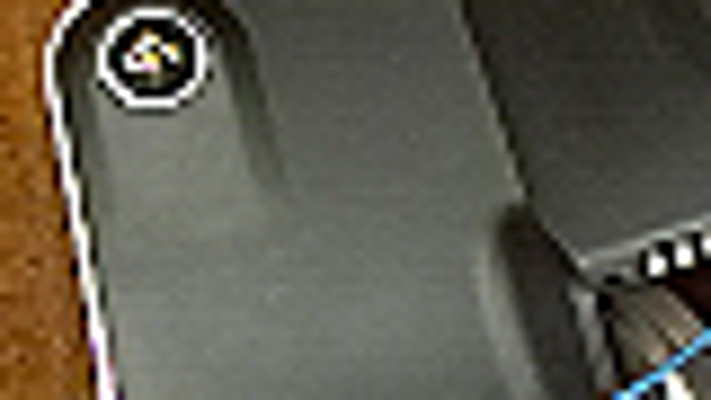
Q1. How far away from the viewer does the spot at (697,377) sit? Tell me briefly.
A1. The camera is 322 millimeters from the spot at (697,377).

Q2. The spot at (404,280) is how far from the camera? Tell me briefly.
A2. Approximately 429 millimeters.

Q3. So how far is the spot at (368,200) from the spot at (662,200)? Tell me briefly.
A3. Roughly 182 millimeters.

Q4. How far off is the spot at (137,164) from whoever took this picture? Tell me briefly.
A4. Looks like 439 millimeters.

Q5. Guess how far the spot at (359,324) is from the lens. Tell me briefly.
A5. The depth is 425 millimeters.

